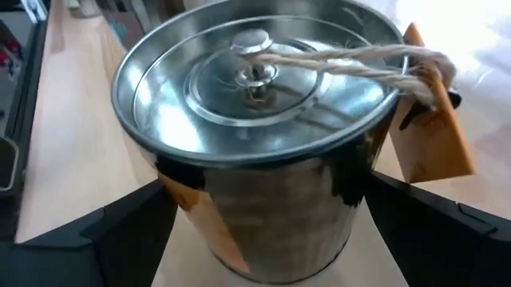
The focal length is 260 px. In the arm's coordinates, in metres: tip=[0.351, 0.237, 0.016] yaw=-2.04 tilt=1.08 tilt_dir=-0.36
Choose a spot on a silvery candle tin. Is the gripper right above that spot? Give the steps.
Silvery candle tin: pixel (255, 143)
Where the gripper would land: (279, 186)
Offset right in the image ≈ -0.001 m
Offset up in the image ≈ -0.011 m (as if seen from straight overhead; perspective puts the point's pixel above the landing spot)
Image right, in the arm's axes = (cos(yaw), sin(yaw)) = (cos(-2.04), sin(-2.04)) = (-0.452, -0.892)
Image up, in the arm's axes = (-sin(yaw), cos(yaw)) = (0.892, -0.452)
Move = offset right × image right + offset up × image up = -0.001 × (-0.452, -0.892) + (-0.011) × (0.892, -0.452) = (-0.009, 0.006) m
Target = tip + move = (0.351, 0.237) + (-0.009, 0.006) = (0.342, 0.243) m
Length of the move = √((-0.009)² + 0.006²) = 0.011 m
Lined up (within 0.02 m)? 0.011 < 0.02, so yes
